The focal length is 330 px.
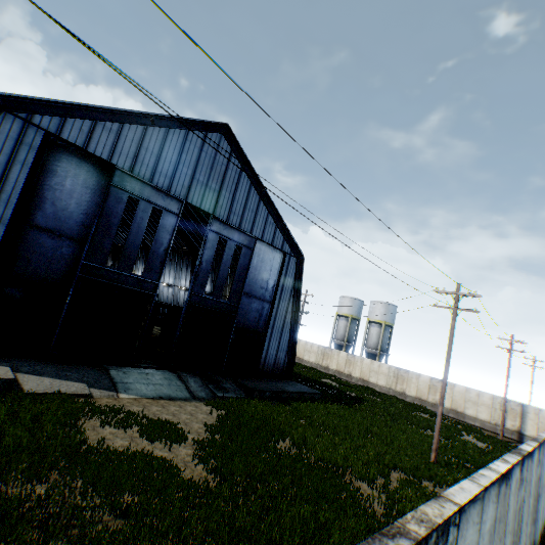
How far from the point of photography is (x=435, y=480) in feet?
50.2

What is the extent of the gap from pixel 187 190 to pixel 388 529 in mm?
20502

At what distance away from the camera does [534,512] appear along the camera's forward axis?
1023 centimetres

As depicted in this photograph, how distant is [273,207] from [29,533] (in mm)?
23355

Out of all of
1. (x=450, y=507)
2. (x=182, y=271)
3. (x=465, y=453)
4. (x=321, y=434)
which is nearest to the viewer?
(x=450, y=507)

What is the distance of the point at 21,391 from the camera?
12387mm

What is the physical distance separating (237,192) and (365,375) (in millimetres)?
33137

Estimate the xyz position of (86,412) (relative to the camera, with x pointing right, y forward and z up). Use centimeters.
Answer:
(-706, 1220, -528)

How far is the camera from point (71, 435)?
10.1m

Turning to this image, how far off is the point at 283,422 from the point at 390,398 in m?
24.0

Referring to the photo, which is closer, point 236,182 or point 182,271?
point 236,182

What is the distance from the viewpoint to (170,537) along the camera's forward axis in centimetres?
747

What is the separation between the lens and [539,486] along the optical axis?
1100cm

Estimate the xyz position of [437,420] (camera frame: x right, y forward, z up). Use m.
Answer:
(8.67, 18.26, -7.80)

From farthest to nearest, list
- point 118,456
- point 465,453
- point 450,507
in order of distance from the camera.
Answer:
point 465,453, point 118,456, point 450,507

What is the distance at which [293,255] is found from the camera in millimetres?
29209

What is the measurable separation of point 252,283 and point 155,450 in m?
15.5

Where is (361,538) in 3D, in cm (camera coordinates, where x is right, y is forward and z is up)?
(232, 911, -700)

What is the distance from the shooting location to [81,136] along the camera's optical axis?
15.9 metres

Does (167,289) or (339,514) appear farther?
(167,289)

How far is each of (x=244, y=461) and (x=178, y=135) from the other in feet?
59.1

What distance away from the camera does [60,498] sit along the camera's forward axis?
7605 millimetres

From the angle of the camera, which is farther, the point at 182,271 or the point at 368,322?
the point at 368,322
